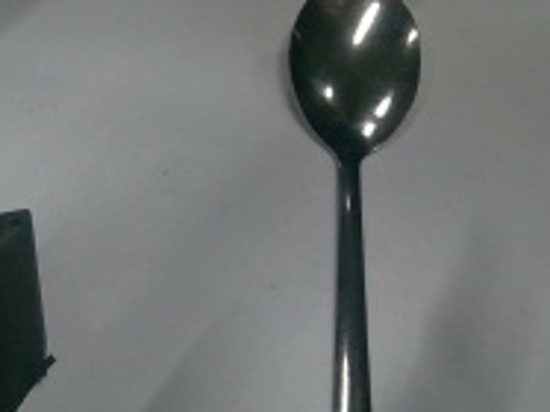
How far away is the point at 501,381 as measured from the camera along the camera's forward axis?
5.32 inches

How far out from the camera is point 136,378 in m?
0.128

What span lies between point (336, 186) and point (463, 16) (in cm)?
8.7

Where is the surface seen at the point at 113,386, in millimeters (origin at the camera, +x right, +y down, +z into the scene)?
(-32, 35, 126)

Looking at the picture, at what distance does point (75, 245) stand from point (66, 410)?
0.037m

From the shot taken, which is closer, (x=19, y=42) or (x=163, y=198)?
(x=163, y=198)

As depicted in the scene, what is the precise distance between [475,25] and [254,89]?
8.0 cm

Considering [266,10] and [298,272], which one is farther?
[266,10]

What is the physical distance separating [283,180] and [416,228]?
35mm

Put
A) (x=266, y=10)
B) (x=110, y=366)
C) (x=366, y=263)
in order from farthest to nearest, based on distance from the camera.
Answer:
(x=266, y=10)
(x=366, y=263)
(x=110, y=366)

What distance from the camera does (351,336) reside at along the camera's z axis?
0.450 ft

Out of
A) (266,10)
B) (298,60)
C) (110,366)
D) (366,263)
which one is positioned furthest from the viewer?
(266,10)

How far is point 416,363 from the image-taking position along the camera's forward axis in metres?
0.136

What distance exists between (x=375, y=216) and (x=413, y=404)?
4.6 centimetres

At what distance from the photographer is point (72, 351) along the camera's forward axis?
130 millimetres

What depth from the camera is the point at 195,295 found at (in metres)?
0.140

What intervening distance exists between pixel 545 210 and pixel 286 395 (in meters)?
0.084

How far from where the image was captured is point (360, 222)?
0.507 feet

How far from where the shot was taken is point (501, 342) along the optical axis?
140mm

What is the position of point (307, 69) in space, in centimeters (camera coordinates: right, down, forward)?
(0.9, -3.7, 17.1)

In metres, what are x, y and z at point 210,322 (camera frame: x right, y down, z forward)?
(-0.014, 0.025, 0.136)

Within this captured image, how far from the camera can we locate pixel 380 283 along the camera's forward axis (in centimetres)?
14.6
